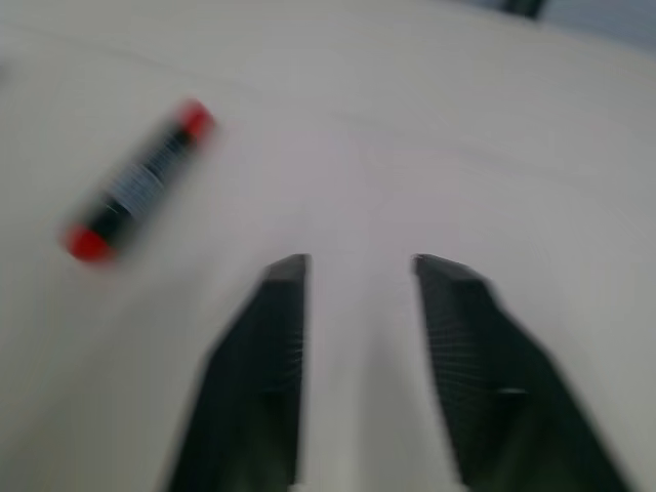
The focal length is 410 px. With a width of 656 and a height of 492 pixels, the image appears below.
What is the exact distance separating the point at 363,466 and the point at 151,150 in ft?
0.584

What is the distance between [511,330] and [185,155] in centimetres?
19.3

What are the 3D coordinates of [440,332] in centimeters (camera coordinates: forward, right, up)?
(8.0, 2.3, -1.7)

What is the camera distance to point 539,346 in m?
0.066

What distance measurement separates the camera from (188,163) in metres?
0.216

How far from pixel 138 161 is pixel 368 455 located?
0.169 meters

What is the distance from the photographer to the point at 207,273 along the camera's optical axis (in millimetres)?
165

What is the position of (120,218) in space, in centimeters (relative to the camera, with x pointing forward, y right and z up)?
(17.3, -8.7, 1.2)

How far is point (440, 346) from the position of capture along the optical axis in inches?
3.14

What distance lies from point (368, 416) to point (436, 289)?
0.037 m

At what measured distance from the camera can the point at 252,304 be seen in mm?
77

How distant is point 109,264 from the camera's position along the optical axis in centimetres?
16.5

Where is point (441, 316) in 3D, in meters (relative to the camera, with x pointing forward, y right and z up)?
(0.080, 0.024, -0.014)

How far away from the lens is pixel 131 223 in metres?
0.178

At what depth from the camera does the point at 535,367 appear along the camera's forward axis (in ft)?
0.209

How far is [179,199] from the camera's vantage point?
0.641ft
